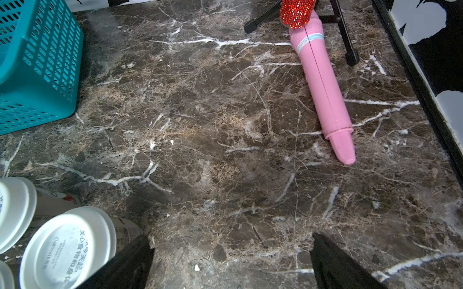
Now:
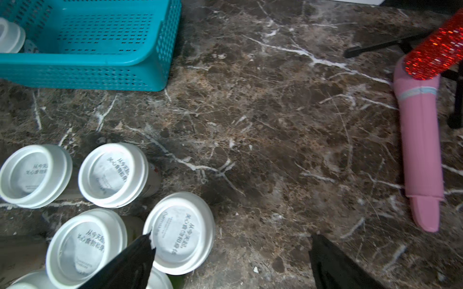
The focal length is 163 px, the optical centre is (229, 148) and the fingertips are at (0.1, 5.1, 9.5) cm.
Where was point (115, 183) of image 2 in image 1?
out of view
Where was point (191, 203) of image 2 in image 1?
[78, 217]
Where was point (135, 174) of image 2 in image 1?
[11, 208]
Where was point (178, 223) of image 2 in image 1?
[72, 245]
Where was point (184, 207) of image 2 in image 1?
[76, 224]
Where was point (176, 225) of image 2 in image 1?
[70, 248]
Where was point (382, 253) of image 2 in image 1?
[318, 201]
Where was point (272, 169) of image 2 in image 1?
[197, 156]
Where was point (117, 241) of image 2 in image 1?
out of view
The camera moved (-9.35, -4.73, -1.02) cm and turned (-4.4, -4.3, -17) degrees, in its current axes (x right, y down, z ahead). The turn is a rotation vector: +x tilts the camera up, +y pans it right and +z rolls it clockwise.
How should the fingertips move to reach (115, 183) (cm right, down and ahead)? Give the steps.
In image 1: out of view, so can't triangulate
Depth by eye ≈ 18.9 cm
Right of the camera ≈ -13.2 cm
Down from the camera ≈ 3.8 cm
Offset = (right, down, depth) − fingertips = (-13.2, 3.8, 18.9) − (0.1, 5.1, 9.5) = (-13.3, -1.3, 9.4) cm
Between the fingers? no
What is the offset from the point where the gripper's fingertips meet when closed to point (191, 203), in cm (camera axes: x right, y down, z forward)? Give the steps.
In image 1: (78, 217)
Lens distortion: small
Corrected for the turn = (78, 217) rotated by (4.4, 4.3, 17) degrees = (91, 158)
Disparity in x = 91 − 191 = -100 px
Pixels from centre = 91 − 229 = -138 px
Depth = (focal length × move right − pixels from centre × move ahead) / disparity = (163 × (-9.35) − (-138) × (-1.02)) / (-100) = (-1524.05 − 140.76) / (-100) = -1664.81 / (-100) = 16.6 cm
Right of the camera ≈ -3.9 cm
Down from the camera ≈ 5.3 cm
Offset = (right, down, depth) − fingertips = (-3.9, 5.3, 16.6) − (0.1, 5.1, 9.5) = (-4.0, 0.2, 7.1) cm
Between the fingers? no
